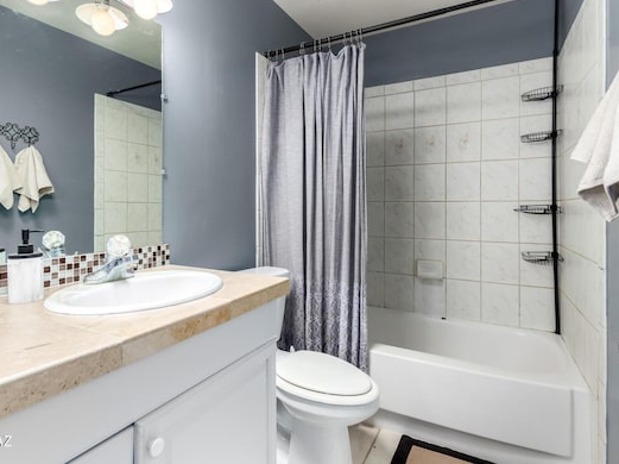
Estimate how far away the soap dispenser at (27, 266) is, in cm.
84.8
